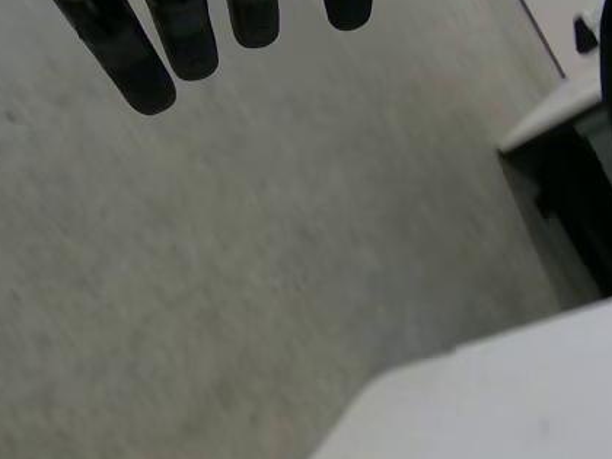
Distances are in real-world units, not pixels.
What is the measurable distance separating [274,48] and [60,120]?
18.19 inches

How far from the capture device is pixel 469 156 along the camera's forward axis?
1431 millimetres

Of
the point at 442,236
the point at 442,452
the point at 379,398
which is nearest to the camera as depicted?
the point at 442,452

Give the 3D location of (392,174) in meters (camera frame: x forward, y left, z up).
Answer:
(1.193, -0.183, 0.116)

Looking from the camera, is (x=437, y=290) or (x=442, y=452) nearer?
(x=442, y=452)

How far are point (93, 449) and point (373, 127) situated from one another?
0.825m

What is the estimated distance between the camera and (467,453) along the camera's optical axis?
0.585 metres

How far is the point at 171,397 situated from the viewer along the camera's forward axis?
71.4cm

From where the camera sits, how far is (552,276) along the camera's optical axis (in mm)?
1506

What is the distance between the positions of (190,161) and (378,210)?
40.3cm

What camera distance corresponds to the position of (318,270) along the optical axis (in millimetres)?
954

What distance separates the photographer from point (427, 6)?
156.1cm

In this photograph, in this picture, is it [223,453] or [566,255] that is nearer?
[223,453]

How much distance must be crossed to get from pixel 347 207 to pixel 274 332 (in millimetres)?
312

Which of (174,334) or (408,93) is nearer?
(174,334)

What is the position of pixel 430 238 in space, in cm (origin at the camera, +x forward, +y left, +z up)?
(119.9, -26.6, -1.9)

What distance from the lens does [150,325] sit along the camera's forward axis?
28.73 inches

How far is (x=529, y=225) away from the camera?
151.7 centimetres

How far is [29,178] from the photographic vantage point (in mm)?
706

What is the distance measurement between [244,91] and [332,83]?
252 millimetres

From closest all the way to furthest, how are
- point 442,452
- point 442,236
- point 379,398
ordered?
point 442,452 < point 379,398 < point 442,236

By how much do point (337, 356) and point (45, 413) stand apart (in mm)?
438

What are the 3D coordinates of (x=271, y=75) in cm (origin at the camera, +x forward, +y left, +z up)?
(106.0, 6.0, 28.1)
